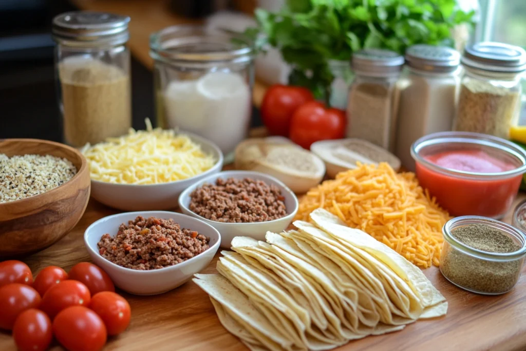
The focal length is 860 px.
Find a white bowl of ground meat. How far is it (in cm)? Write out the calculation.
Location: (151, 248)
Edges: (87, 248), (219, 246)
Size in pixels = √((219 - 87)² + (248 - 246)²) = 132 px
True size ≈ 11.8 cm
Depth = focal length · true size / size in pixels = 860 · 11.8 / 132 = 76.9 cm
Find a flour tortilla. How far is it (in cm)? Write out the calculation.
Location: (379, 254)
Edges: (314, 210), (445, 299)
Size in pixels = √((445 - 314)² + (299 - 210)²) = 158 px
True size ≈ 14.3 cm
Depth = focal length · true size / size in pixels = 860 · 14.3 / 158 = 77.8 cm
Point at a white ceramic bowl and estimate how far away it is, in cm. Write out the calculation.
Location: (153, 275)
Edges: (88, 252), (212, 256)
Size in pixels = √((212 - 88)² + (256 - 252)²) = 124 px
True size ≈ 11.0 cm
Depth = focal length · true size / size in pixels = 860 · 11.0 / 124 = 76.3 cm
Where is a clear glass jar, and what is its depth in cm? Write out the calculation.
Location: (92, 75)
Edges: (89, 12), (96, 142)
Size in pixels = √((96 - 89)² + (142 - 12)²) = 130 px
True size ≈ 14.7 cm
Depth = focal length · true size / size in pixels = 860 · 14.7 / 130 = 97.2 cm
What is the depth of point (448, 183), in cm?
89.0
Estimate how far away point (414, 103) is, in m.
0.98
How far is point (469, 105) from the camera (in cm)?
95.0
